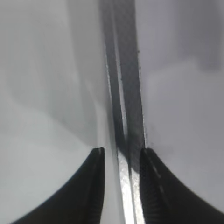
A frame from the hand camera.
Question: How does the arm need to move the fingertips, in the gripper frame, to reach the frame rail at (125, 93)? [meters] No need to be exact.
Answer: 0.00 meters right, 0.04 meters up and 0.02 meters forward

